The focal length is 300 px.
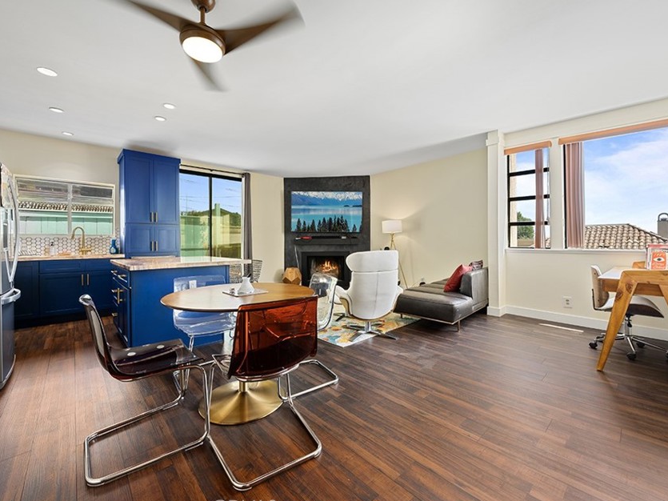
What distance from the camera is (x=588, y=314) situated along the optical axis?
370 centimetres

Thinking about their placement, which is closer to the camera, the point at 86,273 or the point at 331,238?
the point at 86,273

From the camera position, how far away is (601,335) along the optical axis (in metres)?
3.26

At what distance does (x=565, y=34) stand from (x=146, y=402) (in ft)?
13.0

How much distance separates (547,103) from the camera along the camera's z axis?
3.28 metres

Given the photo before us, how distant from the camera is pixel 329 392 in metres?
2.17

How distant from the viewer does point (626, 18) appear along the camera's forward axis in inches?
79.1

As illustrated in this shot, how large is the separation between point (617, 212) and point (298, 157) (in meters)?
4.52

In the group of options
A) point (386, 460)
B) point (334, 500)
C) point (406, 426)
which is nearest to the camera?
point (334, 500)

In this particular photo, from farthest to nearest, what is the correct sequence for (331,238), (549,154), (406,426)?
1. (331,238)
2. (549,154)
3. (406,426)

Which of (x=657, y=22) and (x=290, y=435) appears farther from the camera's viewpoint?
(x=657, y=22)

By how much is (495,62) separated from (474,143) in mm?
2311

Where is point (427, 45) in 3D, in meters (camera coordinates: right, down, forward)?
(0.71, -1.56, 2.25)

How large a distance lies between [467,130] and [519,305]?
257cm

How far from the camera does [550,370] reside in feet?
8.30

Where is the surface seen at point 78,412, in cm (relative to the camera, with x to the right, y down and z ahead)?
(-166, 105, 193)

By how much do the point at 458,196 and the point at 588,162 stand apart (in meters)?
1.79

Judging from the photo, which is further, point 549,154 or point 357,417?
point 549,154

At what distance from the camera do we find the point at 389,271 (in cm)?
334

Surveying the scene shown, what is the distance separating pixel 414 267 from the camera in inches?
238

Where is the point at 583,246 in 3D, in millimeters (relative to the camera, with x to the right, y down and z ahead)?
(3144, -61, 3789)

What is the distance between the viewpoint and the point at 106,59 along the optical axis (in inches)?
93.7

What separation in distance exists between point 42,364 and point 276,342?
2611 millimetres
